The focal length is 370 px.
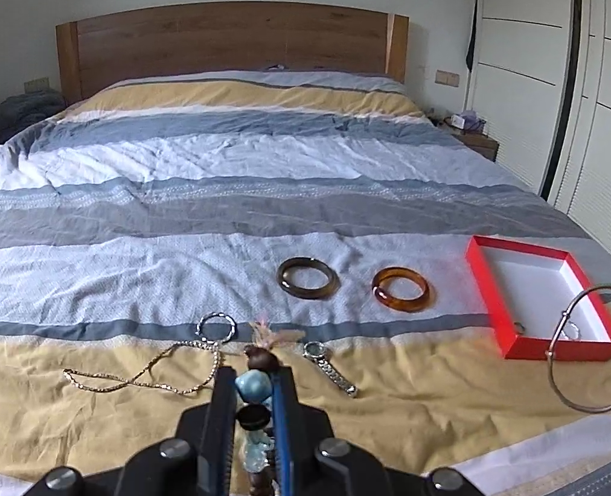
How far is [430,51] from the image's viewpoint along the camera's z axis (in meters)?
1.894

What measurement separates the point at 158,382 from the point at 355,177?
0.614 metres

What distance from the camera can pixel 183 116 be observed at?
1.208 m

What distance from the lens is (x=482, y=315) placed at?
43.4cm

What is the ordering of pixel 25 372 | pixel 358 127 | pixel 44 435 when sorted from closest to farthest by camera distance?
pixel 44 435
pixel 25 372
pixel 358 127

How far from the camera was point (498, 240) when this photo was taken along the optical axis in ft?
1.720

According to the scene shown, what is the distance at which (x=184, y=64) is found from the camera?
165.0 centimetres

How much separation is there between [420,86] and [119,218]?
1985 millimetres

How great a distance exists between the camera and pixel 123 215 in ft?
1.870

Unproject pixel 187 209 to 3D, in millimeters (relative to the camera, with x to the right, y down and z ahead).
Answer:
(-197, -67, 601)

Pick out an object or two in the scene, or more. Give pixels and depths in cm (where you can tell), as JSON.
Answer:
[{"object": "twisted silver ring", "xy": [217, 326]}, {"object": "beaded bracelet", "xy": [253, 420]}, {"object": "silver watch", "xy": [330, 368], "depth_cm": 35.0}, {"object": "gold chain", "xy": [146, 378]}]

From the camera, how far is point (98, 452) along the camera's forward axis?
23.3 cm

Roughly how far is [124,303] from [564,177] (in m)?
1.798

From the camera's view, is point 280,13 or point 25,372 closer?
point 25,372

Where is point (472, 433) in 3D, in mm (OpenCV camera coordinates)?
(164, 168, 293)

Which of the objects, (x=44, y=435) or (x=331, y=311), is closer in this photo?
(x=44, y=435)

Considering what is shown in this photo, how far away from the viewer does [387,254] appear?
53.3 centimetres

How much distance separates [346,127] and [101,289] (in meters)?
1.012
